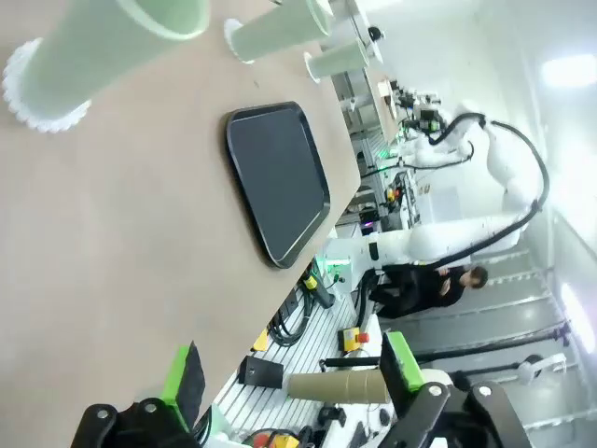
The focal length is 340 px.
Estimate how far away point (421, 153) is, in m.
2.35
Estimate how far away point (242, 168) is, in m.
0.49
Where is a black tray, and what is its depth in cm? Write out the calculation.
Location: (272, 151)
Edge pixels: (257, 108), (304, 244)
Span in pixels = sqrt((304 - 257)^2 + (244 - 108)^2) = 144 px
Physical span ≈ 26.1 cm
Depth = focal length * physical span / span in pixels = 340 * 26.1 / 144 = 61.6 cm
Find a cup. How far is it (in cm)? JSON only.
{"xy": [297, 22], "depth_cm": 46.6}
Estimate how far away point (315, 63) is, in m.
0.86
